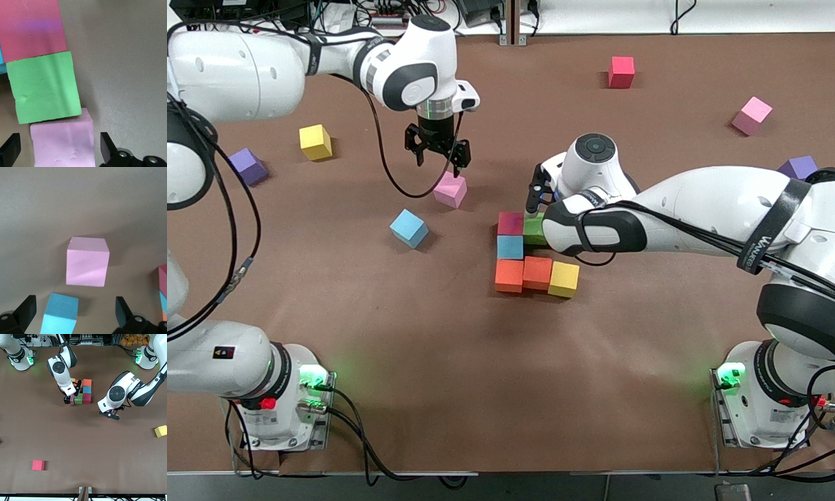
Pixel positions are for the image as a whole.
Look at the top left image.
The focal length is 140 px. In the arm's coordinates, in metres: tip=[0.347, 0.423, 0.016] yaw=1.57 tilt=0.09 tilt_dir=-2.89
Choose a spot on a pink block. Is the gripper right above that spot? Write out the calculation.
Pink block: at (62, 144)
Spot straight below the gripper: (60, 134)
Offset right in the image ≈ 0.004 m
Offset up in the image ≈ 0.006 m, ignoring height (the point only appears below the landing spot because of the viewpoint)
Image right, in the arm's axes = (cos(yaw), sin(yaw)) = (cos(1.57), sin(1.57)) = (0.001, 1.000)
Image up, in the arm's axes = (-sin(yaw), cos(yaw)) = (-1.000, 0.001)
Move = offset right · image right + offset up · image up = 0.004 · (0.001, 1.000) + 0.006 · (-1.000, 0.001) = (-0.006, 0.004) m
Goal = tip + move = (0.347, 0.423) + (-0.006, 0.004) = (0.341, 0.427) m
Length of the move = √((-0.006)² + 0.004²) = 0.007 m
Lined up (within 0.02 m)? 0.007 < 0.02, so yes
